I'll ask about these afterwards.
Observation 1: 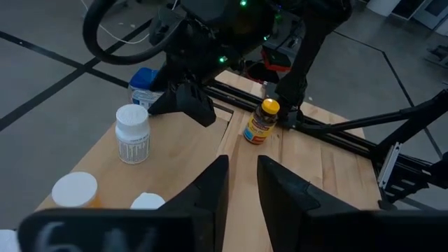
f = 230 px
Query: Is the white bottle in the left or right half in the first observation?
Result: Left
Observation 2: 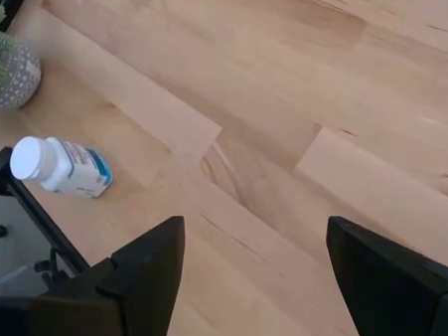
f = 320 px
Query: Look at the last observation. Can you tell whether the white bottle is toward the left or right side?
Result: Left
